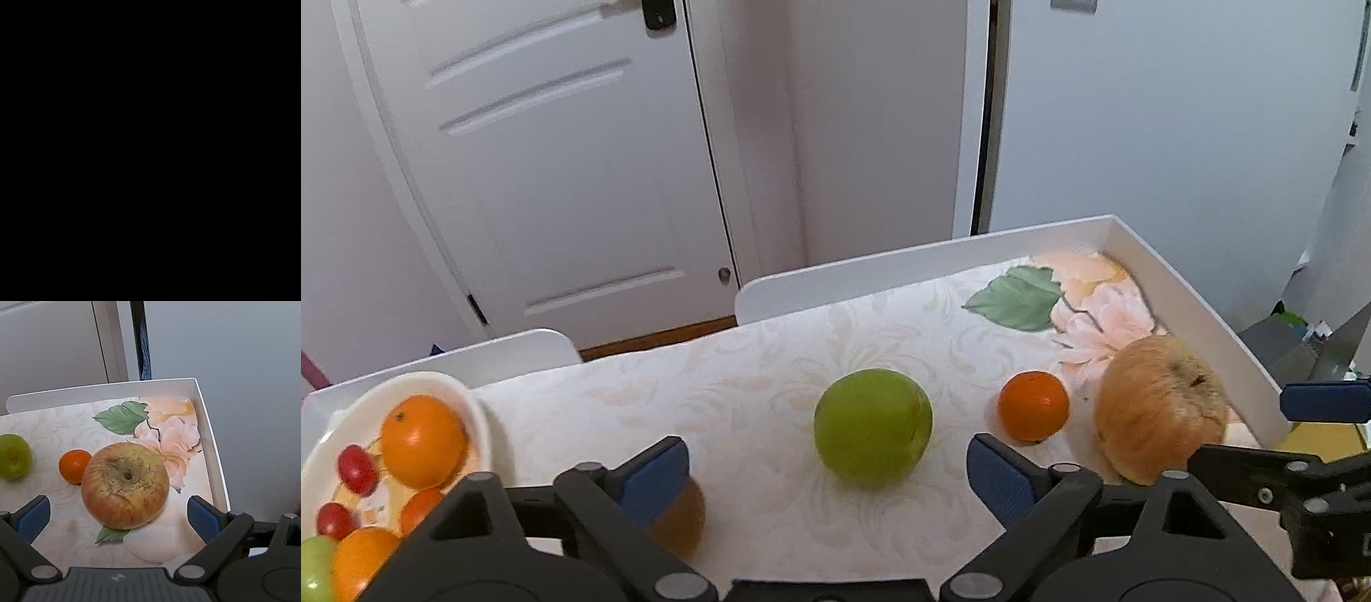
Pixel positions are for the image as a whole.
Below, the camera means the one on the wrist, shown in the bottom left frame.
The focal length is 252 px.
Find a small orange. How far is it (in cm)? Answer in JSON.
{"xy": [75, 465], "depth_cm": 24.2}
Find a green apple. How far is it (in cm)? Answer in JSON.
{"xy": [8, 457], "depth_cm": 24.8}
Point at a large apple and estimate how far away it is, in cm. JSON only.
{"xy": [125, 485], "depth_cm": 18.0}
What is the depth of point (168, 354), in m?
0.356
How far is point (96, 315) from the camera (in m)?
1.044
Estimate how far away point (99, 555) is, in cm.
19.8
